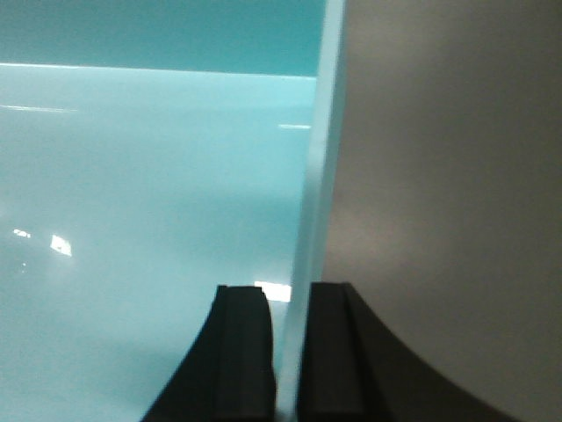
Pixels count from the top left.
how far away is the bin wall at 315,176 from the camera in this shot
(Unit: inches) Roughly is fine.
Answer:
4 inches.
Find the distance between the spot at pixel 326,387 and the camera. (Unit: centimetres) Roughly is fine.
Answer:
8 centimetres.
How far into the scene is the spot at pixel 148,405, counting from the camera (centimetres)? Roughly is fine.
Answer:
20 centimetres.
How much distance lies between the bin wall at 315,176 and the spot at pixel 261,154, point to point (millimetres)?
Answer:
99 millimetres.
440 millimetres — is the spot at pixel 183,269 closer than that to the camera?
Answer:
Yes.
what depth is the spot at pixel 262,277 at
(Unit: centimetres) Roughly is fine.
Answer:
20 centimetres.
